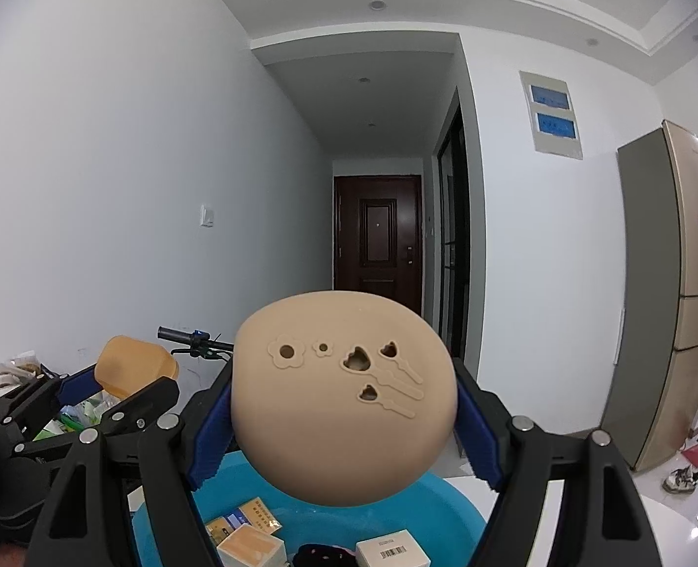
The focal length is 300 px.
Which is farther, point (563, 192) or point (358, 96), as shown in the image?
point (358, 96)

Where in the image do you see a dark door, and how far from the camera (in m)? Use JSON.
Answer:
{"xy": [378, 232], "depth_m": 4.103}

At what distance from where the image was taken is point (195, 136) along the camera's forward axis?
106.7 centimetres

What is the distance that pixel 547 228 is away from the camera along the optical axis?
49.30 inches

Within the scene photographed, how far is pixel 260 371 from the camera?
9.1 centimetres

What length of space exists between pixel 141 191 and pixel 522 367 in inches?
71.95

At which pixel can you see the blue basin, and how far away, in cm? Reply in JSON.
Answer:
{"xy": [442, 508], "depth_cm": 24.8}

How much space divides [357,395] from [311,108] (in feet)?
9.653

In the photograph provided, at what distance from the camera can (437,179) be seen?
3.050 meters

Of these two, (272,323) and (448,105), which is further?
(448,105)

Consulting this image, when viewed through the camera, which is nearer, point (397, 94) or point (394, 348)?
point (394, 348)

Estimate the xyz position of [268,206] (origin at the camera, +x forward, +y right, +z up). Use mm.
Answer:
(1952, -544, 522)

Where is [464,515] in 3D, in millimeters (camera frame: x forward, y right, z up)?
(222, 118, -234)

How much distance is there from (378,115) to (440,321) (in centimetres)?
220.9

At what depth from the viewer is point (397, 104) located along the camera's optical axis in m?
2.380

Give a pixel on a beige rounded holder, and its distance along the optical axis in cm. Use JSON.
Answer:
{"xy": [344, 409], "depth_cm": 8.4}

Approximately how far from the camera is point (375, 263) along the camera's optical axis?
4143 millimetres

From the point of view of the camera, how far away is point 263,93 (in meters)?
1.690

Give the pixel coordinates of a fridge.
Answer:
(663, 296)

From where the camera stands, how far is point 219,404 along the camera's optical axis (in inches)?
3.24

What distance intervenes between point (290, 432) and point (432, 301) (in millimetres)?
3331
